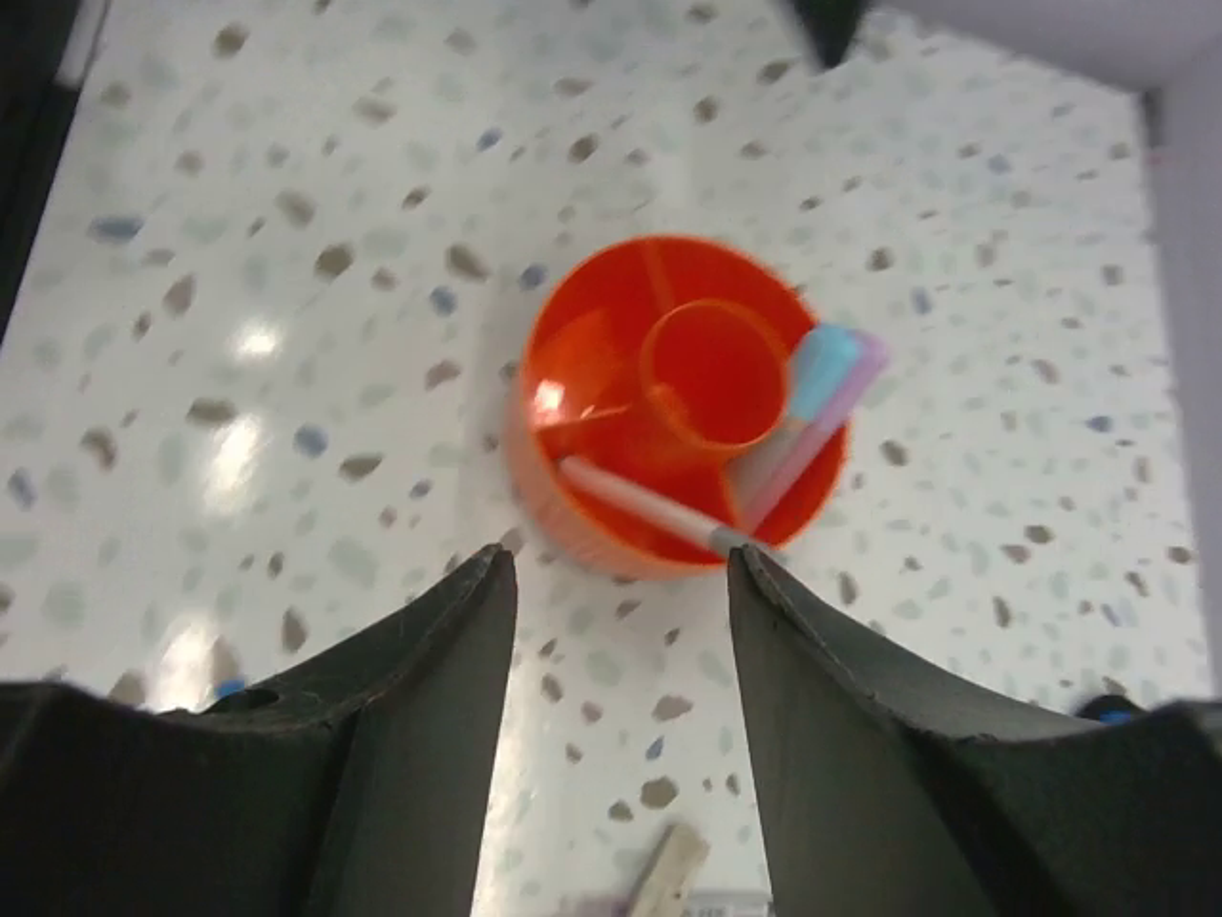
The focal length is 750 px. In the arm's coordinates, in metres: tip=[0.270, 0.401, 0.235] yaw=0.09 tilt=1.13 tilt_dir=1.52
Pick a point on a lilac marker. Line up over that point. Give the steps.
Lilac marker: pixel (863, 373)
Spot straight below the gripper: (485, 610)
Gap right in the image ≈ 0.142 m
Gap up in the image ≈ 0.097 m
Image right, in the arm's axes = (cos(yaw), sin(yaw)) = (cos(0.09), sin(0.09)) = (0.996, 0.090)
Image up, in the arm's axes = (-sin(yaw), cos(yaw)) = (-0.090, 0.996)
Move = gap right * image right + gap up * image up = 0.142 * (0.996, 0.090) + 0.097 * (-0.090, 0.996) = (0.133, 0.109) m
New position = tip + move = (0.270, 0.401) + (0.133, 0.109) = (0.403, 0.510) m
Length of the move = sqrt(0.133^2 + 0.109^2) = 0.172 m
Lined up before moving (within 0.02 m)? 0.172 >= 0.02, so no
